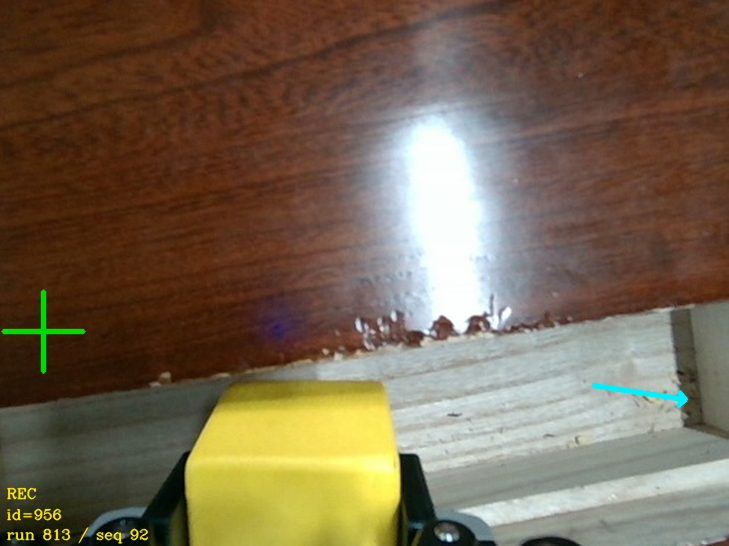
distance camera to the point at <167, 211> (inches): 5.9
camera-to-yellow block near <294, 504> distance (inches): 5.1
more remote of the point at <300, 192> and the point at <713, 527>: point at <713, 527>
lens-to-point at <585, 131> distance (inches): 6.5
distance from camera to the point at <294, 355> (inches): 6.0
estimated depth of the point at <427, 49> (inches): 6.3
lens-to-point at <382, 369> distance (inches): 9.6
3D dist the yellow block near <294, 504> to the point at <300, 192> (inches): 3.2
